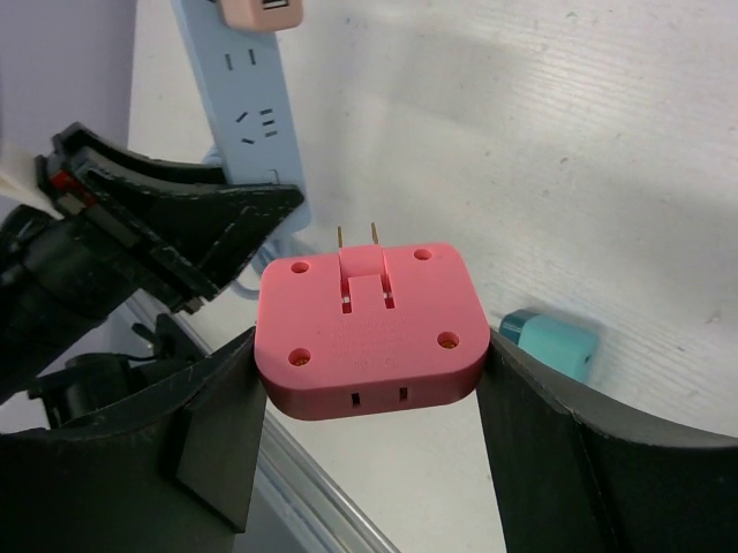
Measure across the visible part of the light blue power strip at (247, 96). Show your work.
Real size ≈ 4.5 cm
Edge pixels: (205, 109), (285, 85)
Apparent size = sqrt((285 - 205)^2 + (109 - 85)^2) = 84 px
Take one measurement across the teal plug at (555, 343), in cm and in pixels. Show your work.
Real size ≈ 4.7 cm
Edge pixels: (502, 320), (592, 359)
Apparent size = sqrt((592 - 502)^2 + (359 - 320)^2) = 98 px
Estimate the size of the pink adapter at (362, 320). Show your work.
Real size ≈ 6.4 cm
Edge pixels: (256, 334), (481, 306)
Apparent size = sqrt((481 - 256)^2 + (334 - 306)^2) = 227 px
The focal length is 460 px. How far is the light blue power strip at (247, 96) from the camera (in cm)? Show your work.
Distance = focal length * real size / apparent size = 460 * 4.5 / 84 = 24.6 cm
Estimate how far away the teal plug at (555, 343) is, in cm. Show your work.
Distance = focal length * real size / apparent size = 460 * 4.7 / 98 = 22.1 cm
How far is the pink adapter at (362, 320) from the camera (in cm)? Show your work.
Distance = focal length * real size / apparent size = 460 * 6.4 / 227 = 13.0 cm
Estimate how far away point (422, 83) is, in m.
0.283
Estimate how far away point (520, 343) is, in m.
0.233
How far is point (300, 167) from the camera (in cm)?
28.3
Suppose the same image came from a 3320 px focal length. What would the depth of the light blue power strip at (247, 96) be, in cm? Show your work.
Distance = focal length * real size / apparent size = 3320 * 4.5 / 84 = 177.9 cm
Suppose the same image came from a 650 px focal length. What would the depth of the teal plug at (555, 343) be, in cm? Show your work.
Distance = focal length * real size / apparent size = 650 * 4.7 / 98 = 31.2 cm
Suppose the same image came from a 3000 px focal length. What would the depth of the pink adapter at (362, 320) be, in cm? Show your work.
Distance = focal length * real size / apparent size = 3000 * 6.4 / 227 = 84.6 cm
